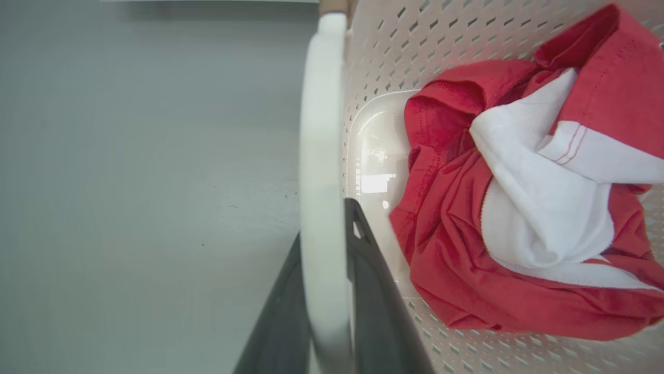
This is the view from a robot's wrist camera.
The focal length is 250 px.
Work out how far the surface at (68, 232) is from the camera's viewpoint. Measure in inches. 7.9 in.
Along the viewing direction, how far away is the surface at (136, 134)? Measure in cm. 20.3 cm.
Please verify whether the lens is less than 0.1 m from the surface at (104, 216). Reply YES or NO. NO.
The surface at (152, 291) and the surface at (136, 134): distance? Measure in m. 0.132 m.
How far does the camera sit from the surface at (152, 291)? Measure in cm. 21.0 cm.
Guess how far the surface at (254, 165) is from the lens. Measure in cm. 21.5 cm.
